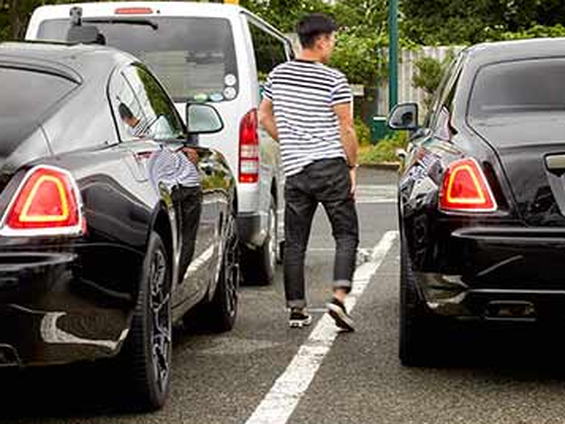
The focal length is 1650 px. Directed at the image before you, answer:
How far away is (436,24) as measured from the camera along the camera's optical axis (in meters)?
44.2

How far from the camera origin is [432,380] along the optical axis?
6992mm

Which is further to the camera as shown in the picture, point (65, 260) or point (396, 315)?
point (396, 315)

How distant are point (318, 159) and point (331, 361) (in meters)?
1.41

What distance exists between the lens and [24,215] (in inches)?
211

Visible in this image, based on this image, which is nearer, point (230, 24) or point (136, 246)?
point (136, 246)

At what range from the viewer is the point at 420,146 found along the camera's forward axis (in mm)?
7789

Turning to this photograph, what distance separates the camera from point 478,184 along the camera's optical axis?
6615 mm

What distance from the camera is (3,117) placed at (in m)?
5.68

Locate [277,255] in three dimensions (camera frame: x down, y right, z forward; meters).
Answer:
(0.33, -0.04, 12.58)

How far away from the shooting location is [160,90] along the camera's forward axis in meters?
7.67

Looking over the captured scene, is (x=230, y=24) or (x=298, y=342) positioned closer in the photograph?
(x=298, y=342)

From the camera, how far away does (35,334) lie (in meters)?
5.35

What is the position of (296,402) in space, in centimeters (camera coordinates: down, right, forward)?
(74, 5, 646)

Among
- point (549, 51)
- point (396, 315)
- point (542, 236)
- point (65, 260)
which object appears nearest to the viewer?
point (65, 260)

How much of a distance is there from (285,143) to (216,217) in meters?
0.89

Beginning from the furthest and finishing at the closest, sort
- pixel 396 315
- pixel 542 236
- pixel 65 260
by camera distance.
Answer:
pixel 396 315 > pixel 542 236 > pixel 65 260

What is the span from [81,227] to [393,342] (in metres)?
2.97

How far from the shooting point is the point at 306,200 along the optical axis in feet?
28.5

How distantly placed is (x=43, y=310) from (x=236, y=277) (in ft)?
12.1

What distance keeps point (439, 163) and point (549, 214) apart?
0.61m

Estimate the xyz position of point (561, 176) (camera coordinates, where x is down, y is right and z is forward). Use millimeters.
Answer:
(-141, 1097, 6531)

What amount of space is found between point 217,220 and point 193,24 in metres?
2.49
